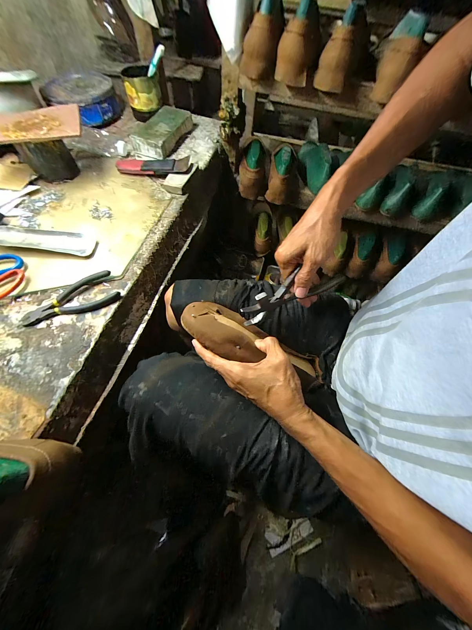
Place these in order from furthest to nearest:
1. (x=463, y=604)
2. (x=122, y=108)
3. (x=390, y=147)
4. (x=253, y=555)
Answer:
1. (x=122, y=108)
2. (x=253, y=555)
3. (x=390, y=147)
4. (x=463, y=604)

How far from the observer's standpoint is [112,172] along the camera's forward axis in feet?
1.824

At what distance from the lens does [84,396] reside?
1.166ft

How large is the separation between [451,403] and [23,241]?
2.281ft

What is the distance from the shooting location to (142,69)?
24.40 inches

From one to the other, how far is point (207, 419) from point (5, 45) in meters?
1.143

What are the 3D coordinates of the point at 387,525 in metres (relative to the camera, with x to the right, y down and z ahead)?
(0.156, 0.217, 0.232)

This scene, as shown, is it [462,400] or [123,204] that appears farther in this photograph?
[123,204]

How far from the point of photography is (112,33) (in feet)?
2.503

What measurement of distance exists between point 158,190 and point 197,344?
400mm

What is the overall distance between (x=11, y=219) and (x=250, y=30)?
2.037 ft

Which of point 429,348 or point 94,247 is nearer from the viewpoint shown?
point 429,348

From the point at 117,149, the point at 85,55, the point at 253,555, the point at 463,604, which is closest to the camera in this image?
the point at 463,604

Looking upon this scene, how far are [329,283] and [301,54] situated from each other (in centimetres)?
45.5

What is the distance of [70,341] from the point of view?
359mm

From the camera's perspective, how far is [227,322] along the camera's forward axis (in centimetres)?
37.8

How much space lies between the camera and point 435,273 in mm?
269

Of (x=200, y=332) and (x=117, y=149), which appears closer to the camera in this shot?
(x=200, y=332)

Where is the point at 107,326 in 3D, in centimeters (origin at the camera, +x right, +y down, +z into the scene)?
(-21.7, 2.0, 37.9)

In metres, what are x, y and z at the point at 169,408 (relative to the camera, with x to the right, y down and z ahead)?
(-0.093, 0.131, 0.312)

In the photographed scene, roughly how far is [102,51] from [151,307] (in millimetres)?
1036

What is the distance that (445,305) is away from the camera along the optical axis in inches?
8.63

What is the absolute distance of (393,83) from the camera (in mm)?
447
